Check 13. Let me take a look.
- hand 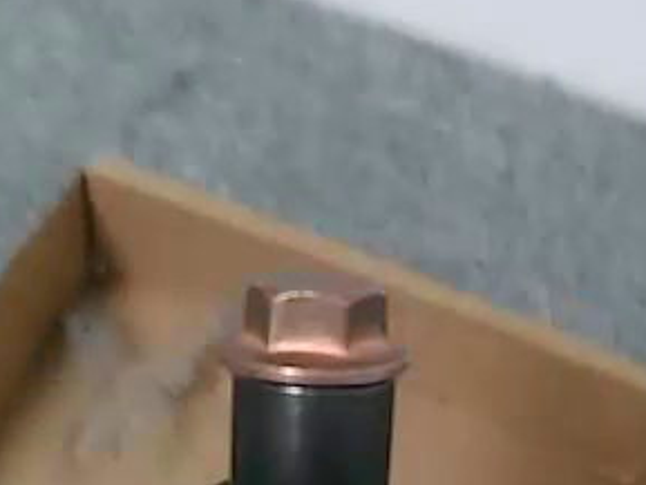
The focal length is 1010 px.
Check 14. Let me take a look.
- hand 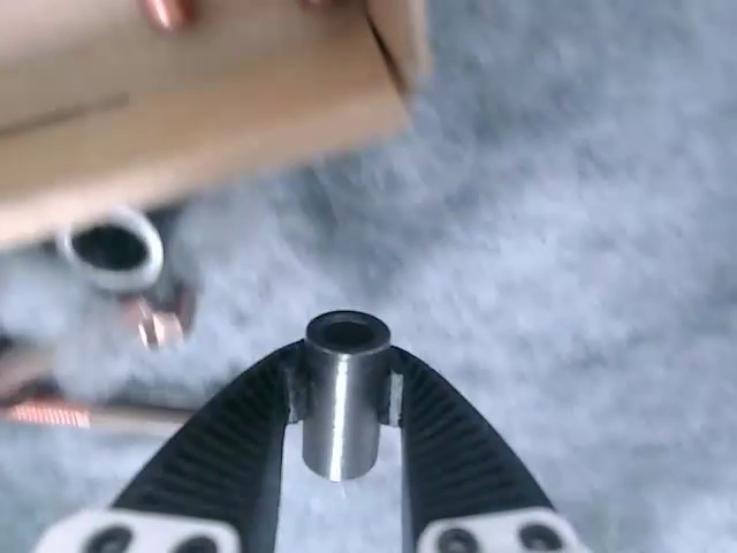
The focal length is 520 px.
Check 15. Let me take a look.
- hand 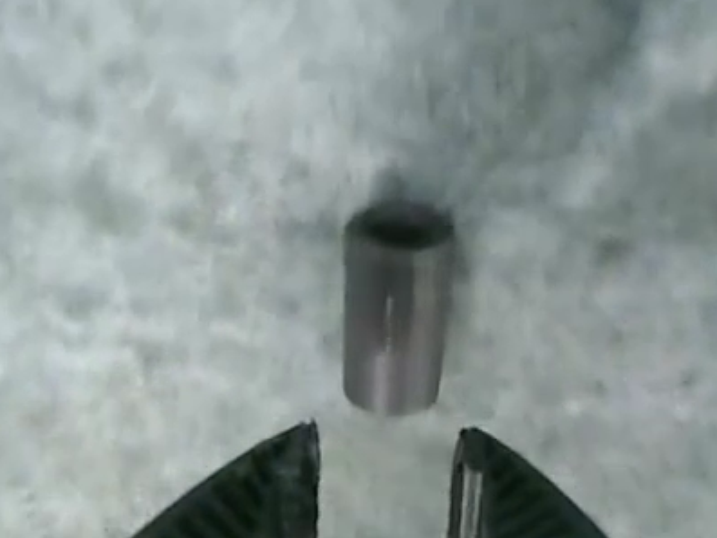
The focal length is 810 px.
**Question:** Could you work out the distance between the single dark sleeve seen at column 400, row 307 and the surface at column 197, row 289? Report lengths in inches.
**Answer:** Estimated: 1.6in.

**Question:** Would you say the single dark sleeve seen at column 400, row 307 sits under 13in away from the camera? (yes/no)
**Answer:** Yes.

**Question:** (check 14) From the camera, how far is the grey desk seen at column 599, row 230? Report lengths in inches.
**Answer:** 5.3in.

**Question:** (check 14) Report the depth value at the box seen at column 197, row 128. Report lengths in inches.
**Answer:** 3.3in or so.

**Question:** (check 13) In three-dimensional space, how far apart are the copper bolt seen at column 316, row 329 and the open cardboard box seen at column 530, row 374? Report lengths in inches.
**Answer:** My estimate is 5.8in.

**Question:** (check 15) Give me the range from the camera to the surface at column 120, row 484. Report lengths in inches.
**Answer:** 7.1in.

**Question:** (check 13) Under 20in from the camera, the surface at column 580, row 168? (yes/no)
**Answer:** Yes.

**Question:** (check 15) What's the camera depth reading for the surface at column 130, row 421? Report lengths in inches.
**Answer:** It's about 6.7in away.

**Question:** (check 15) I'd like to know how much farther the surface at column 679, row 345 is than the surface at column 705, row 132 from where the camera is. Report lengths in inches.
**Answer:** That's about 0.8in.

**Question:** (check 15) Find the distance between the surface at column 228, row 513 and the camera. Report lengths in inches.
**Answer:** Somewhere near 4.1in.

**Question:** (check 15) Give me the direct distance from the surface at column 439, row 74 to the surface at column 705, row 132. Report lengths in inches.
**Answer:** I get 1.7in.

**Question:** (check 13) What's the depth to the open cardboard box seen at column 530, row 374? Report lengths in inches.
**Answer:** Its depth is about 9.4in.

